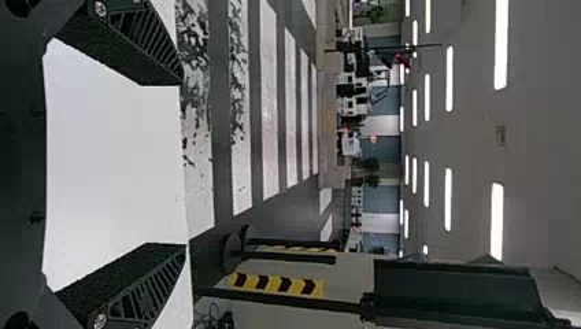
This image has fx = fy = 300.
Which is the more distant of the spot at 550,45 and the spot at 425,221? Reply in plain English. -> The spot at 425,221 is the more distant one.
How far does the camera sit from the spot at 196,224? Reply in plain English. -> Roughly 202cm.
In terms of depth, which comes first from the camera: the spot at 377,276 or the spot at 340,210? Reply in plain English. -> The spot at 377,276, I think.
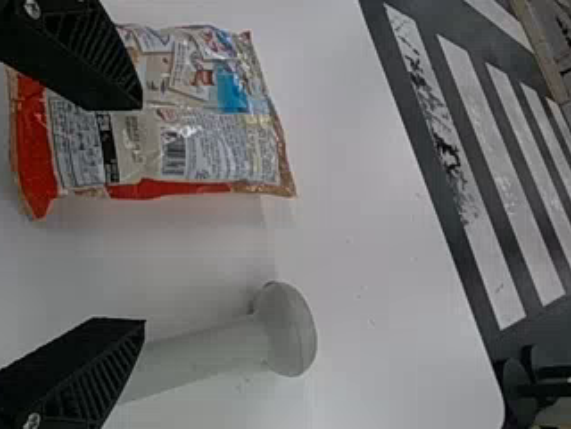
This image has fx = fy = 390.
Which is the more distant of the spot at 570,68 and the spot at 300,379? Reply in plain English. -> The spot at 570,68 is the more distant one.
How far does the camera sit from the spot at 384,324? Reply in plain English. -> Roughly 42cm.
In terms of depth, which comes first from the camera: the spot at 250,142 or the spot at 502,285? Reply in plain English. -> The spot at 250,142, I think.
